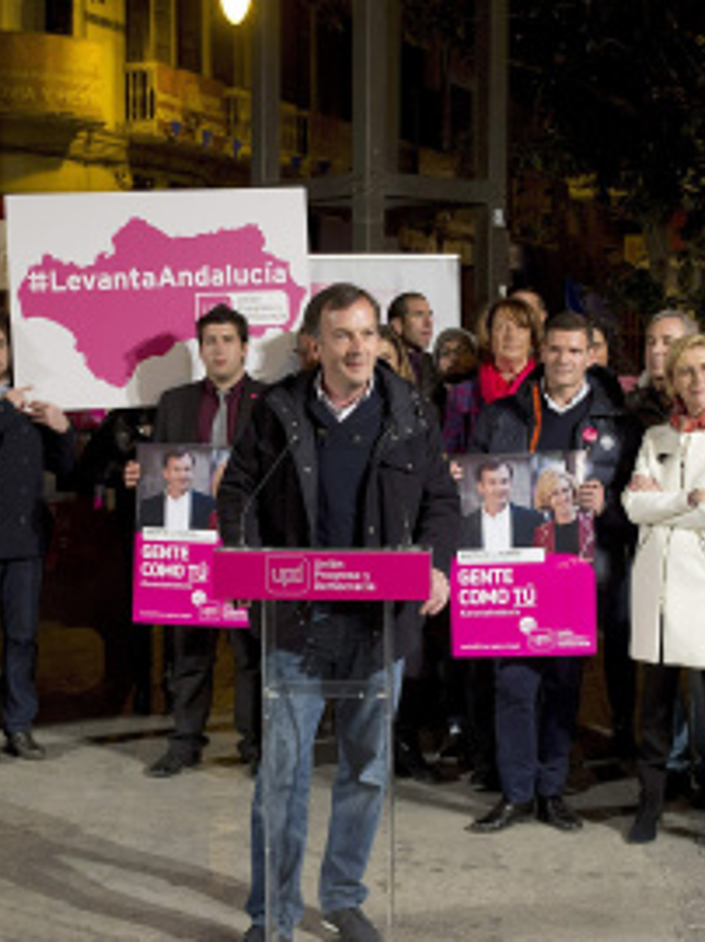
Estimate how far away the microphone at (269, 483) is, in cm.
510.9
